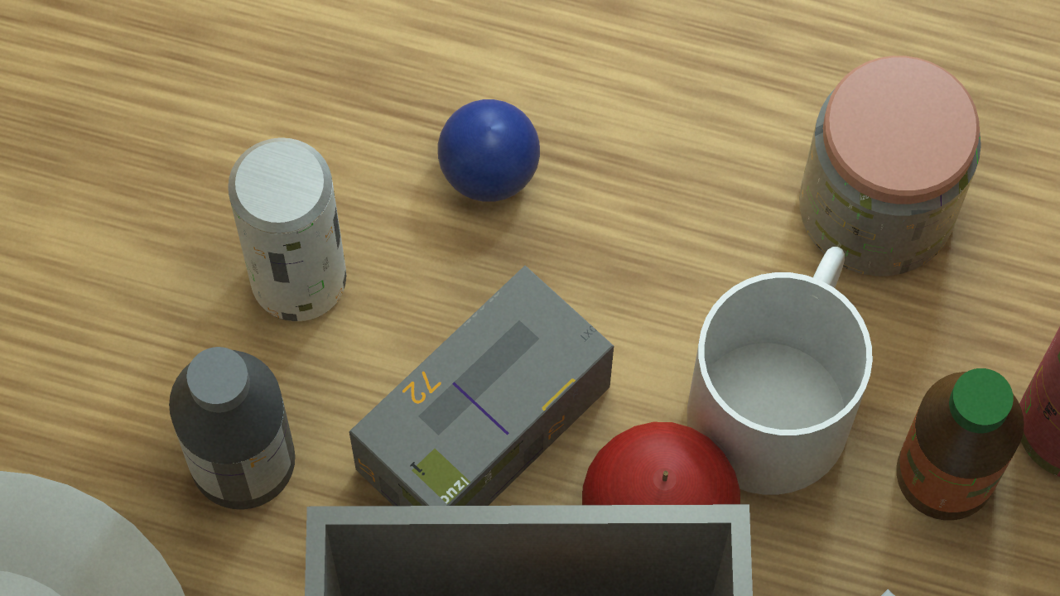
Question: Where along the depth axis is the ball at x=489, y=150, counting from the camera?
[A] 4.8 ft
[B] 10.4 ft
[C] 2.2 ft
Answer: [A] 4.8 ft

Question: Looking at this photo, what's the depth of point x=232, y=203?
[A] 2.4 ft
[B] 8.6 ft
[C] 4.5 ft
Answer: [C] 4.5 ft

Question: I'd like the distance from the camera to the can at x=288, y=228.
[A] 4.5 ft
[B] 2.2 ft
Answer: [A] 4.5 ft

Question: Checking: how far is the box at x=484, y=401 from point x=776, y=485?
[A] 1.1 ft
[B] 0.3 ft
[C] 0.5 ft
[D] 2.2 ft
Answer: [C] 0.5 ft

